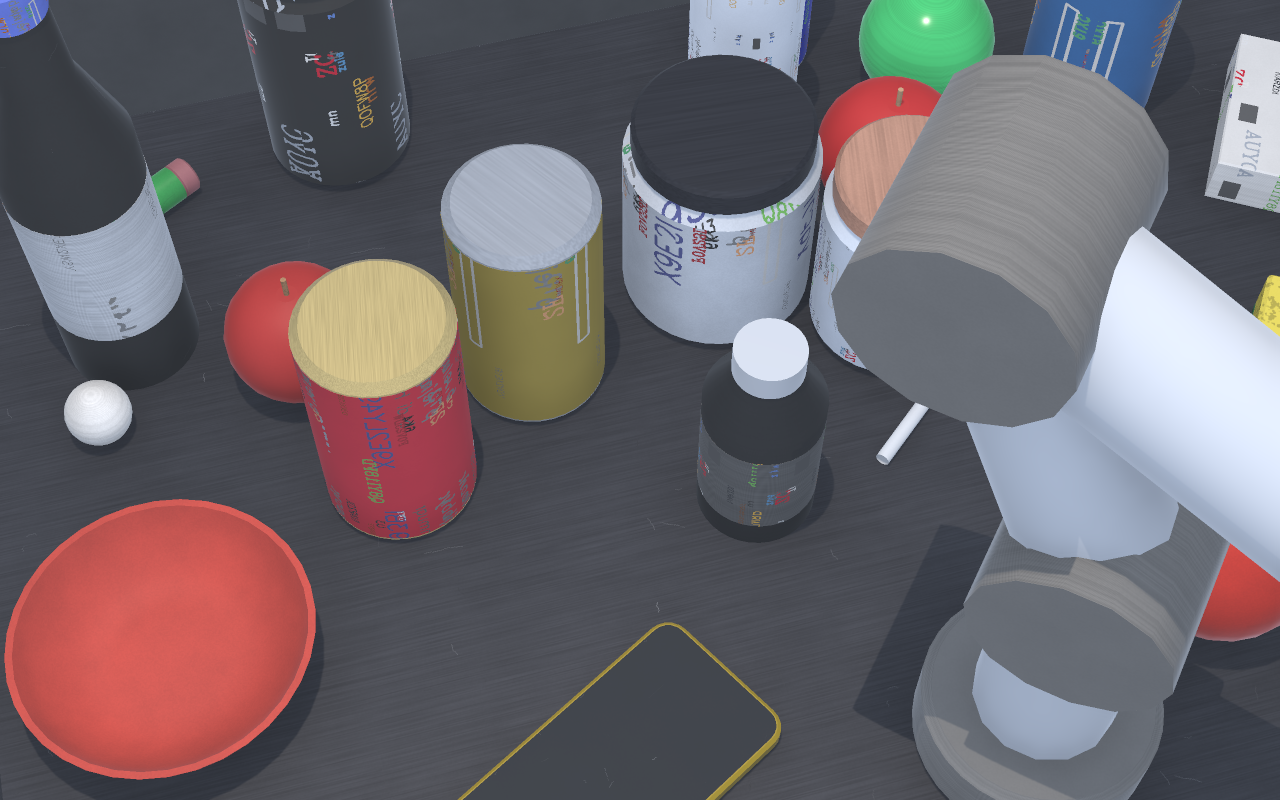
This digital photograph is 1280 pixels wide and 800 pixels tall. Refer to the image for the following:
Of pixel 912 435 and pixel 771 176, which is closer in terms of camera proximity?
pixel 771 176

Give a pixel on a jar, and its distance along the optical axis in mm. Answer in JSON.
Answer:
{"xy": [719, 196], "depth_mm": 792}

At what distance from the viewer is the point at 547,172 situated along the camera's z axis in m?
0.781

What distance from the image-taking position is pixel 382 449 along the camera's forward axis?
0.759m

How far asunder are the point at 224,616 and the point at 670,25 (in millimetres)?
394

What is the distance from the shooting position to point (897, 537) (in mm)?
828

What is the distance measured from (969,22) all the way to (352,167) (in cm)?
30.5

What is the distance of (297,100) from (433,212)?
8.9 centimetres

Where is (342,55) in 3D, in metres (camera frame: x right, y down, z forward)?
(-0.134, -0.155, 0.853)

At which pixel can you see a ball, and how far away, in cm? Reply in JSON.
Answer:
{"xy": [925, 38], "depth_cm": 90.9}

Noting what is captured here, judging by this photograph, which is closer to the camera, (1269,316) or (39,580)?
(39,580)

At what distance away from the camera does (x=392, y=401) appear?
73.1cm

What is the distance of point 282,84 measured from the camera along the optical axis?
2.853ft

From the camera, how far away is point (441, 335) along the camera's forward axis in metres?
0.737

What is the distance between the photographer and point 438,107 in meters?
0.961

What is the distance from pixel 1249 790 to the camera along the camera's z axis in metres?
0.766

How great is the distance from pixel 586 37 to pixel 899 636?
1.210 feet

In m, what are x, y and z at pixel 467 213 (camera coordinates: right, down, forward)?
(-0.070, -0.076, 0.769)

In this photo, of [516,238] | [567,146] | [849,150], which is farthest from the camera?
[567,146]
